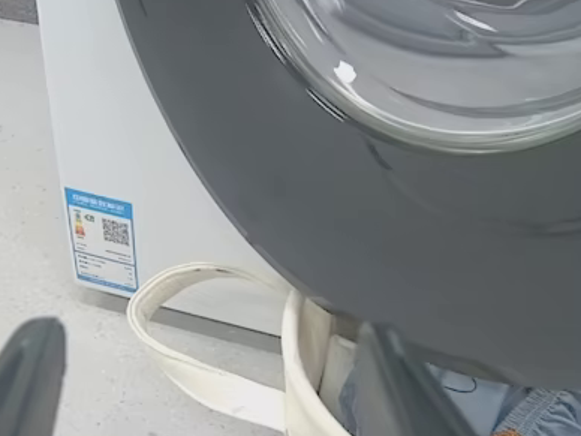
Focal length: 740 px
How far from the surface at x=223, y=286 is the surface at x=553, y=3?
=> They're about 367 mm apart.
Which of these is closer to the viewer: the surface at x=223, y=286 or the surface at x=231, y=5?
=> It's the surface at x=231, y=5.
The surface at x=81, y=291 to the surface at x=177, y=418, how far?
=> They're about 206 mm apart.
